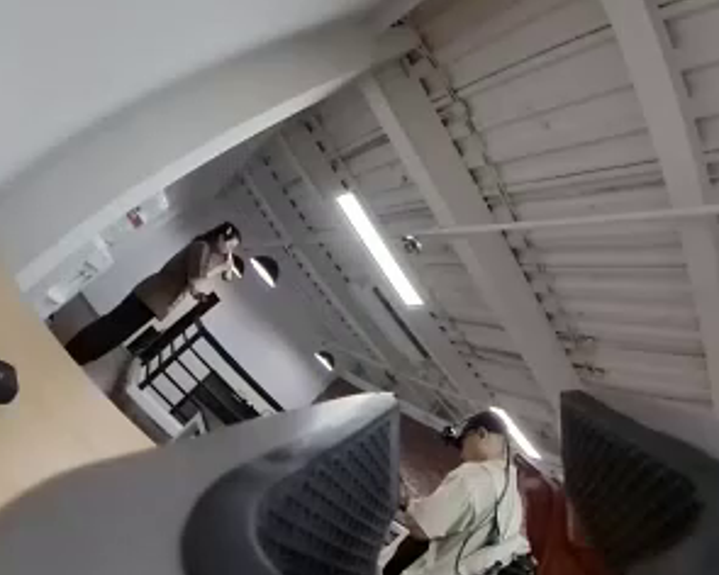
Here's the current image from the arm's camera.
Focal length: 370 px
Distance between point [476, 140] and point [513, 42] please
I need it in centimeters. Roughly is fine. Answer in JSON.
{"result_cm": 81}
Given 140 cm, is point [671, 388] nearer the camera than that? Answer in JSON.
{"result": false}
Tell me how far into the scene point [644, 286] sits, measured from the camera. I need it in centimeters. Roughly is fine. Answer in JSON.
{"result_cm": 215}
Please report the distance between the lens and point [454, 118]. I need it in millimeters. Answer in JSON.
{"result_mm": 2414}
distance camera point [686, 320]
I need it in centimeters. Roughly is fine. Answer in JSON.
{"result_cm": 205}
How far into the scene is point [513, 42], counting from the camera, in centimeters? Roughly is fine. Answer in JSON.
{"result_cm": 167}
